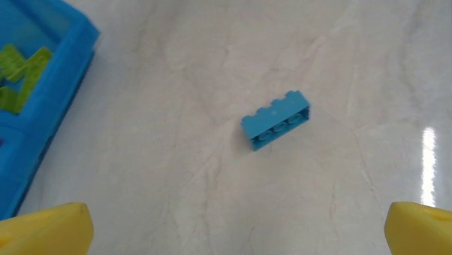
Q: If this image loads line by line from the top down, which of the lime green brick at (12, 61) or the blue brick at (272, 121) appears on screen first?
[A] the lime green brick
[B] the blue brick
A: A
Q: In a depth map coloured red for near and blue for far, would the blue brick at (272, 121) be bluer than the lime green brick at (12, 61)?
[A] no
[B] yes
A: A
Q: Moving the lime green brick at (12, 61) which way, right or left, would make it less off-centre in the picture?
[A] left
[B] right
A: B
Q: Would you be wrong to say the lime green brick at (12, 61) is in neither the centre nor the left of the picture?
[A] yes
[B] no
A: A
